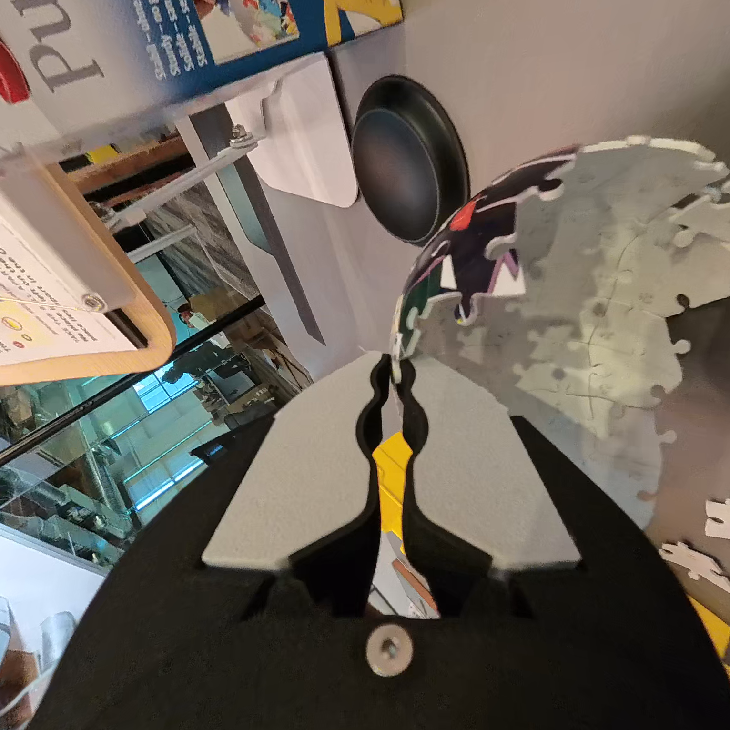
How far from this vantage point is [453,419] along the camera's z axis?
9.2 cm

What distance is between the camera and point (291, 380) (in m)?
4.558

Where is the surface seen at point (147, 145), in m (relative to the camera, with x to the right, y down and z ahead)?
(-1.079, -1.096, 2.078)

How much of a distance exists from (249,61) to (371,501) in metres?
0.161

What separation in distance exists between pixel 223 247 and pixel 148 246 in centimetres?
73.7

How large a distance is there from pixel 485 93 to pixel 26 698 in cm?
453.4

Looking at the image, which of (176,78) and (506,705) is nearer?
(506,705)

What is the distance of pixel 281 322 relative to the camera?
2.230 feet

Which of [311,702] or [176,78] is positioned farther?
[176,78]

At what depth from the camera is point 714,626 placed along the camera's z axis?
0.747 feet

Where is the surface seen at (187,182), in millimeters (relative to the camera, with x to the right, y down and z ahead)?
(-122, -125, 283)

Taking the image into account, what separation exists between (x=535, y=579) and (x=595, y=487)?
0.084ft

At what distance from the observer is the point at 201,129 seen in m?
0.439

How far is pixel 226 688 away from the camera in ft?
0.148

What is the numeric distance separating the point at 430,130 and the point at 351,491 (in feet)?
0.604

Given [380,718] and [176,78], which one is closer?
[380,718]

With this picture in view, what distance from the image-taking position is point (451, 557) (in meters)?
0.064

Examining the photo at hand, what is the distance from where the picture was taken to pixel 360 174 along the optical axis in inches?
9.65

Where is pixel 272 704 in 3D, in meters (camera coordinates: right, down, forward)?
(-0.011, 0.039, 0.043)

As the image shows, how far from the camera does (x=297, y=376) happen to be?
4305 mm

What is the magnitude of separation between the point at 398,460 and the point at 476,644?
0.297 m
